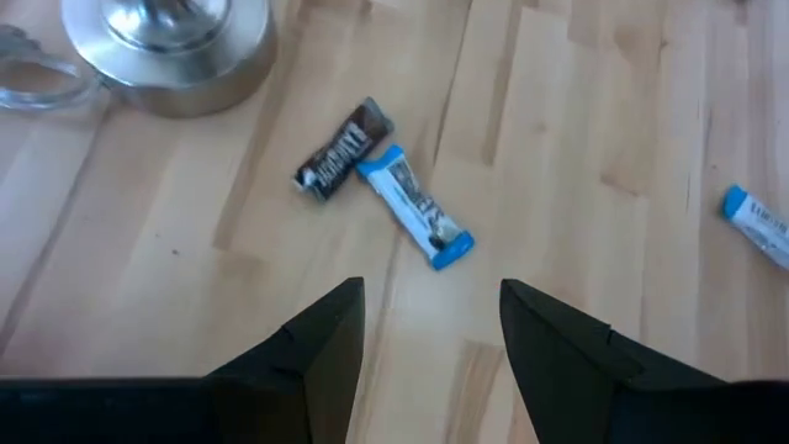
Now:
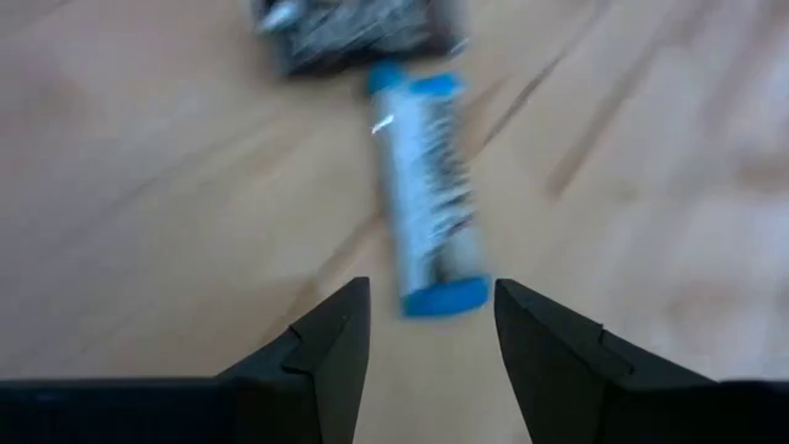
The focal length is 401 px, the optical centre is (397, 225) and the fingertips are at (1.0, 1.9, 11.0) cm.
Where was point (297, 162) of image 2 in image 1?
[351, 231]
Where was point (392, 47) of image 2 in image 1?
[358, 154]
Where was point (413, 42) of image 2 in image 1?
[367, 144]
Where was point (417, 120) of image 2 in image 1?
[390, 179]
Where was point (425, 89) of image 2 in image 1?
[386, 160]
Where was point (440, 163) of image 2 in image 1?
[412, 194]
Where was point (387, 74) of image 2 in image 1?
[364, 167]
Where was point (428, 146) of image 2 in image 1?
[403, 189]
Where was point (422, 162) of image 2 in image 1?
[402, 199]
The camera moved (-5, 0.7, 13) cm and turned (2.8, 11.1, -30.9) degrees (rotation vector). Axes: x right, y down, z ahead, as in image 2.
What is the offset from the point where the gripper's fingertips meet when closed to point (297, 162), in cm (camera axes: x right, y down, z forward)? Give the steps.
In image 1: (351, 231)
Lens distortion: small
Corrected for the turn = (351, 231) rotated by (-2.8, -11.1, 30.9) degrees = (272, 204)
Parallax in y = 204 - 162 = 42 px
Pixels from centre = 204 - 225 = -21 px
Depth = (focal length * move down - pixels from centre * move ahead) / parallax = (401 * 0.7 - (-21) * 13) / 42 = (280.7 - (-273)) / 42 = 553.7 / 42 = 13.2 cm
Right of the camera = (x - centre x) * depth / focal length = (297 - 397) * 13.2 / 401 = -3.3 cm
Down from the camera = (y - centre y) * depth / focal length = (162 - 225) * 13.2 / 401 = -2.1 cm
Offset = (right, down, depth) - fingertips = (-3.3, -2.1, 13.2) - (1.0, 1.9, 11.0) = (-4.3, -4.0, 2.2) cm
Is that point where the fingertips would close? no
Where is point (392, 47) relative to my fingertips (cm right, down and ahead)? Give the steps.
In image 1: (358, 154)
Lens distortion: small
Corrected for the turn = (358, 154) rotated by (-2.8, -11.1, 30.9) degrees = (320, 141)
Parallax in y = 141 - 47 = 94 px
Pixels from centre = 141 - 225 = -84 px
Depth = (focal length * move down - pixels from centre * move ahead) / parallax = (401 * 0.7 - (-84) * 13) / 94 = (280.7 - (-1092)) / 94 = 1372.7 / 94 = 14.6 cm
Right of the camera = (x - centre x) * depth / focal length = (392 - 397) * 14.6 / 401 = -0.2 cm
Down from the camera = (y - centre y) * depth / focal length = (47 - 225) * 14.6 / 401 = -6.5 cm
Offset = (right, down, depth) - fingertips = (-0.2, -6.5, 14.6) - (1.0, 1.9, 11.0) = (-1.2, -8.4, 3.6) cm
Is that point where the fingertips would close? no
